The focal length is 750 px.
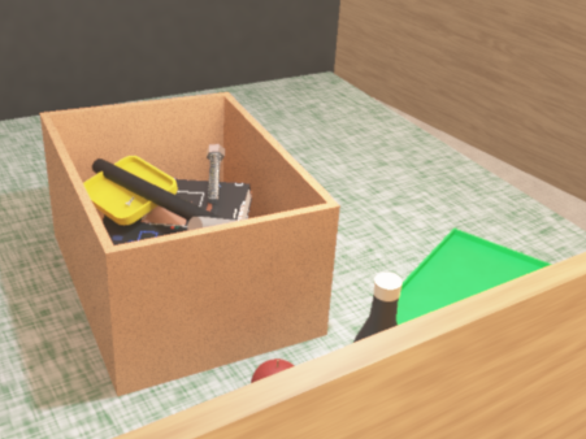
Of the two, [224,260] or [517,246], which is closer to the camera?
[224,260]

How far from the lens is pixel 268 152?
1137mm

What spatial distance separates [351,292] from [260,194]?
0.213 m

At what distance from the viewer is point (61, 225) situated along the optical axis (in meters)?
1.170

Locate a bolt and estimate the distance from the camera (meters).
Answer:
[213, 183], 1.119 meters

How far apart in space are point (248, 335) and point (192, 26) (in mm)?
955

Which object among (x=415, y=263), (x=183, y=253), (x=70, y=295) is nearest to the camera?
(x=183, y=253)

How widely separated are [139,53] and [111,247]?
3.096 ft

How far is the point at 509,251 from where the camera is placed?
1287mm

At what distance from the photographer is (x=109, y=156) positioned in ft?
4.051

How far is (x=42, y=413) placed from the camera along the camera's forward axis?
949mm

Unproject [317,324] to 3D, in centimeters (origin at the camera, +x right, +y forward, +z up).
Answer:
(3.6, 107.3, -14.9)

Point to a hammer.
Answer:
[159, 196]

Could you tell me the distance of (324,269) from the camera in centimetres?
102.4

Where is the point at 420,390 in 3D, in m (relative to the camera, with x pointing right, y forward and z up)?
(0.083, 0.482, -0.111)

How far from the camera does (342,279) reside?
1.211m

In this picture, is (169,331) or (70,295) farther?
(70,295)

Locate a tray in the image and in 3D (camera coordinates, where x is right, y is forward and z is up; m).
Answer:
[118,195], at (-0.254, 1.122, 0.036)

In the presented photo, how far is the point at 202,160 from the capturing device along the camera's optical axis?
1.313 meters

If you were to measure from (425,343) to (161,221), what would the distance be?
701mm
